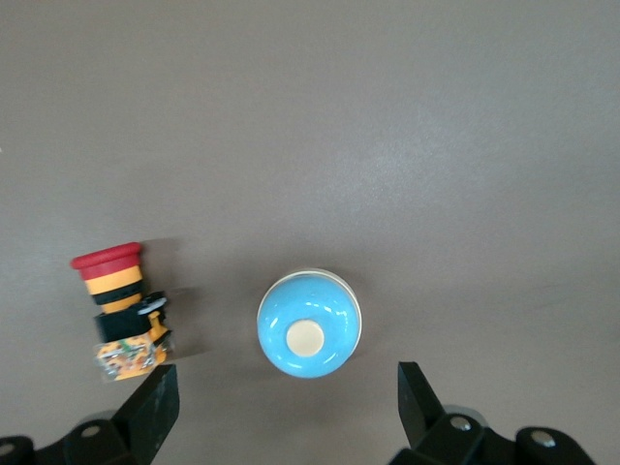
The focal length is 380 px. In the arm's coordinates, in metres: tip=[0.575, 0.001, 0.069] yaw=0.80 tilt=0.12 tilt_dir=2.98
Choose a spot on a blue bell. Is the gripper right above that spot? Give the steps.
Blue bell: at (310, 324)
Going straight down, the gripper lands at: (295, 345)
Gap right in the picture ≈ 0.008 m
Gap up in the picture ≈ 0.012 m
Picture right, in the arm's axes = (cos(yaw), sin(yaw)) = (cos(0.80), sin(0.80)) = (0.697, 0.717)
Picture up, in the arm's axes = (-sin(yaw), cos(yaw)) = (-0.717, 0.697)
Move = gap right × picture right + gap up × picture up = 0.008 × (0.697, 0.717) + 0.012 × (-0.717, 0.697) = (-0.003, 0.014) m
Target = tip + move = (0.575, 0.001) + (-0.003, 0.014) = (0.572, 0.015) m
Distance to move = √((-0.003)² + 0.014²) = 0.014 m
Lined up (within 0.02 m)? 0.014 < 0.02, so yes
